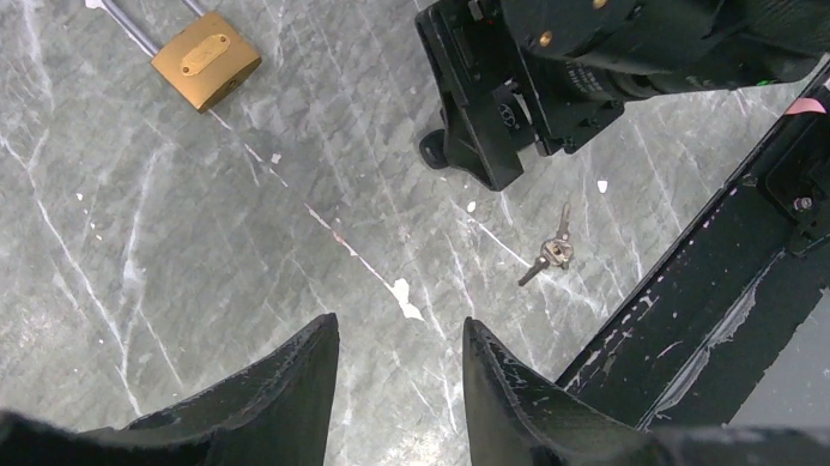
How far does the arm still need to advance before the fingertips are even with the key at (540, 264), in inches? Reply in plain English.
In the pointing direction, the distance still to close between the jaws and the key at (540, 264) is 6.4 inches.
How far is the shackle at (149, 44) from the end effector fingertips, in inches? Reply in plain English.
The distance separating the shackle at (149, 44) from the fingertips is 12.2 inches.
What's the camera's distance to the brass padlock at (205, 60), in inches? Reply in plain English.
The camera is separated from the brass padlock at (205, 60) by 13.4 inches.
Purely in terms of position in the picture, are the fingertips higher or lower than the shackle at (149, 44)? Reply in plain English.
In the picture, the fingertips appear lower than the shackle at (149, 44).
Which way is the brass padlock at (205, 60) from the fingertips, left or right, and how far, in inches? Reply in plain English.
Taken left-right from the claw, the brass padlock at (205, 60) is located 5.5 inches to the left.
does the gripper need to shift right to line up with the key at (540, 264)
yes
